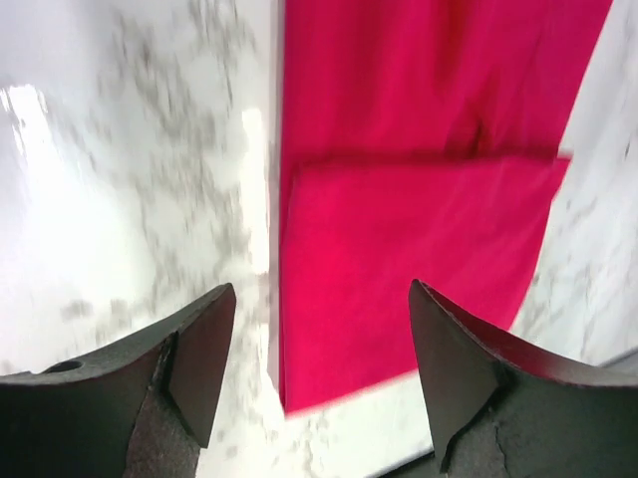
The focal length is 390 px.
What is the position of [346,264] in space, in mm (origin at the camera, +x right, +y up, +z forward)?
(15, -16, 259)

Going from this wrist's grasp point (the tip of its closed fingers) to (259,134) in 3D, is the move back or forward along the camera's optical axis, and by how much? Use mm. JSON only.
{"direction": "forward", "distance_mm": 63}

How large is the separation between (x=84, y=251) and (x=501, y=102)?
0.277 m

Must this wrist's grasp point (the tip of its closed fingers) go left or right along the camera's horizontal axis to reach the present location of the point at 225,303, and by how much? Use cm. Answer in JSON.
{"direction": "left", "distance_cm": 3.2}

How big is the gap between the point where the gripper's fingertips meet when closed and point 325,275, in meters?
0.106

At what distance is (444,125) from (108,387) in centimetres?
24.6

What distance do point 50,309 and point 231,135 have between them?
0.133 meters

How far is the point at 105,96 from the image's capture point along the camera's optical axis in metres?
0.173

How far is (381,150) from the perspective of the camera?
0.777 ft

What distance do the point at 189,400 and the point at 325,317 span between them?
0.178 meters

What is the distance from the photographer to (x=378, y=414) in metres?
0.393

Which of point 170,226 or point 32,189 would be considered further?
point 170,226

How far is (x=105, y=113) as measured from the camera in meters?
0.176

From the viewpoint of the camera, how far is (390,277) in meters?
0.284

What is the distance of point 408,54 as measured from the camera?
21.6cm

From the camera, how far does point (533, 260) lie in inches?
13.83

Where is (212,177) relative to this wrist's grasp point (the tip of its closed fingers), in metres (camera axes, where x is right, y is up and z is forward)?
(-0.059, 0.053, 0.062)

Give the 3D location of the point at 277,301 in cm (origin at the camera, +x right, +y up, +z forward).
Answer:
(-3.2, -4.2, 26.9)

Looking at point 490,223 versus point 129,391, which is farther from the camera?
point 490,223

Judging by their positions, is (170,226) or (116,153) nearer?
(116,153)

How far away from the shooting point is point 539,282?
414mm

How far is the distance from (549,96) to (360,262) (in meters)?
0.190

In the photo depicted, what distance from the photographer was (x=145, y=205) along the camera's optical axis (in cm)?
20.2

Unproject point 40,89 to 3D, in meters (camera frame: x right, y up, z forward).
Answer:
(-0.119, 0.064, 0.162)

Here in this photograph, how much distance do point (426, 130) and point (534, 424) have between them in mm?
218

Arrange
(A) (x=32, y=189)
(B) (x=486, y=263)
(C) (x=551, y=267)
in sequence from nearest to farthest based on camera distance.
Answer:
(A) (x=32, y=189) → (B) (x=486, y=263) → (C) (x=551, y=267)

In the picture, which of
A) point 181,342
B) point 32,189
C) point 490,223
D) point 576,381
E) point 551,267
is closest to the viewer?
point 576,381
